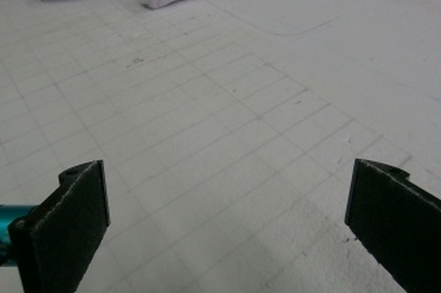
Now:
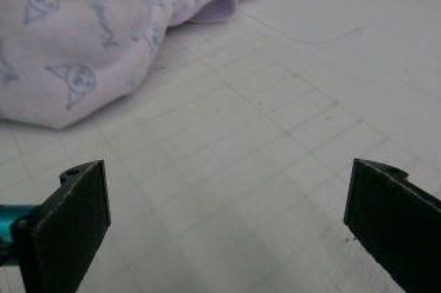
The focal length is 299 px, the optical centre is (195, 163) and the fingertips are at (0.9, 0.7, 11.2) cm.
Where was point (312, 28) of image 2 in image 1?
[285, 21]
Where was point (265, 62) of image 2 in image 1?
[239, 53]
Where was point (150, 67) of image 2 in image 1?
[127, 59]
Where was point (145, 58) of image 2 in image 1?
[122, 50]
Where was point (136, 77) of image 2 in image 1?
[114, 68]
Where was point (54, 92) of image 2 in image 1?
[32, 81]
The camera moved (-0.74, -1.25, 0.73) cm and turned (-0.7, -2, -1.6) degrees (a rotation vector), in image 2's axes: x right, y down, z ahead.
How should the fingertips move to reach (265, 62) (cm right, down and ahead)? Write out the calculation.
Same point in image 1: (239, 53)
Lens distortion: small
Without the rotation = (239, 53) rotated by (0.7, 2, 1.6) degrees = (253, 50)
Parallax in x = 253 - 265 = -12 px
Pixels from centre = 253 - 195 = 58 px
Depth = (focal length * move right - pixels from centre * move ahead) / parallax = (299 * (-0.74) - 58 * 0.73) / (-12) = (-221.26 - 42.34) / (-12) = -263.6 / (-12) = 22.0 cm
Right of the camera = (x - centre x) * depth / focal length = (265 - 195) * 22.0 / 299 = 5.2 cm
Down from the camera = (y - centre y) * depth / focal length = (62 - 163) * 22.0 / 299 = -7.4 cm
Offset = (right, down, depth) - fingertips = (5.2, -7.4, 22.0) - (0.9, 0.7, 11.2) = (4.3, -8.1, 10.8) cm
Between the fingers? no
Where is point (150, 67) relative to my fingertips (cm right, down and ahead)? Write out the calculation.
Same point in image 1: (127, 59)
Lens distortion: small
Without the rotation = (127, 59) rotated by (0.7, 2, 1.6) degrees = (141, 54)
Parallax in y = 54 - 67 = -13 px
Pixels from centre = 54 - 163 = -109 px
Depth = (focal length * move down - pixels from centre * move ahead) / parallax = (299 * (-1.25) - (-109) * 0.73) / (-13) = (-373.75 - (-79.57)) / (-13) = -294.18 / (-13) = 22.6 cm
Right of the camera = (x - centre x) * depth / focal length = (150 - 195) * 22.6 / 299 = -3.4 cm
Down from the camera = (y - centre y) * depth / focal length = (67 - 163) * 22.6 / 299 = -7.3 cm
Offset = (right, down, depth) - fingertips = (-3.4, -7.3, 22.6) - (0.9, 0.7, 11.2) = (-4.3, -8.0, 11.4) cm
Between the fingers? no
